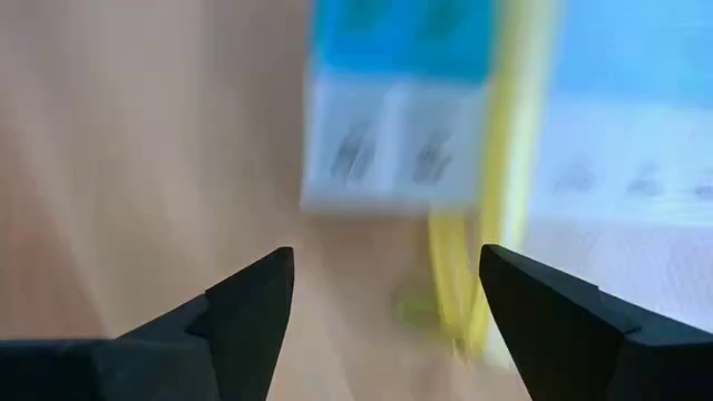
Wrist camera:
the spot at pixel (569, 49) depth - 15.7 cm
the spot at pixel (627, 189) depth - 16.5 cm
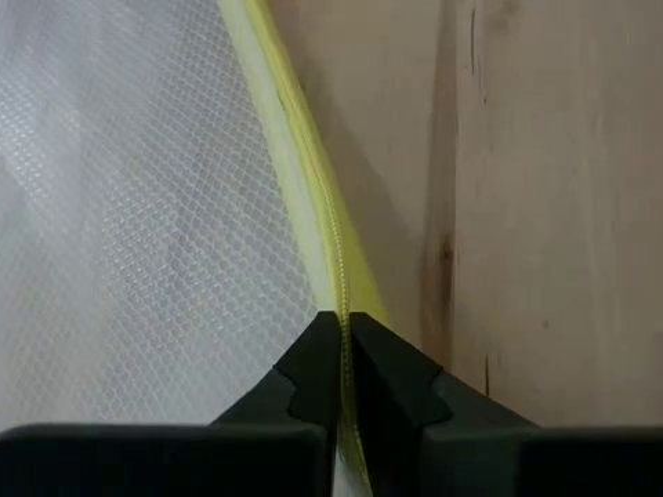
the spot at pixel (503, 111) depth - 15.3 cm
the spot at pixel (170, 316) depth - 15.0 cm
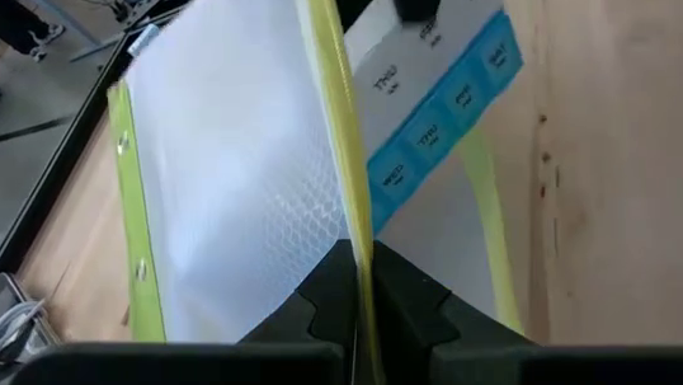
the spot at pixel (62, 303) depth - 35.5 cm
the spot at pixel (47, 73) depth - 312.0 cm
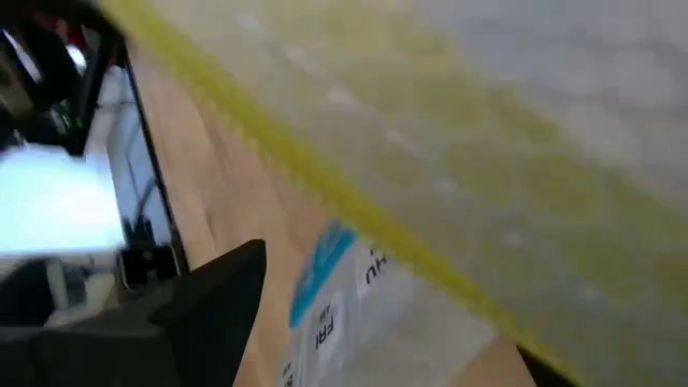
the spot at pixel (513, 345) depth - 12.7 cm
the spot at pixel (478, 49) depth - 14.1 cm
